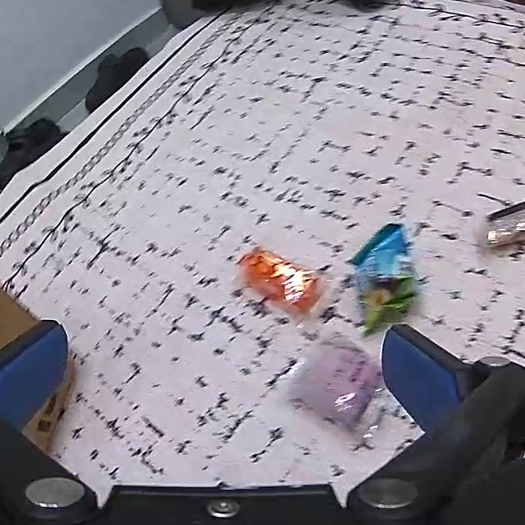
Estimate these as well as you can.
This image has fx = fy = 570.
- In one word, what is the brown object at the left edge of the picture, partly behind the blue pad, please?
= Box
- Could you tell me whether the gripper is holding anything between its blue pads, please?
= No, nothing is held between the pads.
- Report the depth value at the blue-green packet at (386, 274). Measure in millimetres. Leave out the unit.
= 298
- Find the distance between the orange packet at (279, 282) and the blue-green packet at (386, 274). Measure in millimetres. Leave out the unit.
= 69
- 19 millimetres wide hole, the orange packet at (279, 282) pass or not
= Nope.
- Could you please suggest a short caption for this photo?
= Small items on patterned fabric
